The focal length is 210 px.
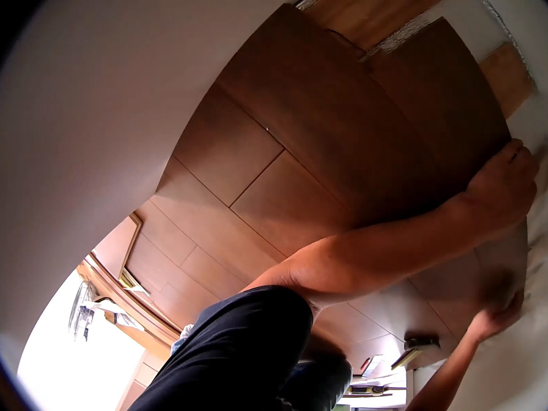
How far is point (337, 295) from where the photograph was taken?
21.4cm

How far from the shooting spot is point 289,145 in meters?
0.227

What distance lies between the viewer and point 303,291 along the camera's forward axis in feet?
0.726

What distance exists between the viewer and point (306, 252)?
0.814 ft

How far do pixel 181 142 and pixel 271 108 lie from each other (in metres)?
0.135

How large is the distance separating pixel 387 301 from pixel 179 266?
0.434 meters

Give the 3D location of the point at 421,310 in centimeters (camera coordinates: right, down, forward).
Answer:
(29.1, 21.3, 31.1)

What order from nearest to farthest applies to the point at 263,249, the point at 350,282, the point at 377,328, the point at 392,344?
the point at 350,282 → the point at 263,249 → the point at 377,328 → the point at 392,344

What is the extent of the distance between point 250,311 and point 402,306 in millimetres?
307

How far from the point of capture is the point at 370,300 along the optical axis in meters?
0.321

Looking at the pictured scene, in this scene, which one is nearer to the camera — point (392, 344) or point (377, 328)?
point (377, 328)

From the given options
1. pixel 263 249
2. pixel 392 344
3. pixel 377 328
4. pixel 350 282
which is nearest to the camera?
pixel 350 282

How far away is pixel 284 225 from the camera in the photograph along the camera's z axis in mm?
288

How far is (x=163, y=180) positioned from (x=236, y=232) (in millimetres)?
148

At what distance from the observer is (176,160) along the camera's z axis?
281mm

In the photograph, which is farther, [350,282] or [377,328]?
[377,328]

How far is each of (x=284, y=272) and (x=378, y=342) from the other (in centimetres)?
42.0

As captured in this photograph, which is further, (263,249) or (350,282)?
(263,249)

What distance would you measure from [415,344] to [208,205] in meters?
0.586

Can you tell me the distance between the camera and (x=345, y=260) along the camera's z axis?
21.1 cm

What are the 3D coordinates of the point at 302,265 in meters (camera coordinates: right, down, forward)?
(0.031, 0.068, 0.230)

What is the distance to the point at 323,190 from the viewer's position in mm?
244

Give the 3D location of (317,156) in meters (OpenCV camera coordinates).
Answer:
(0.047, -0.054, 0.224)
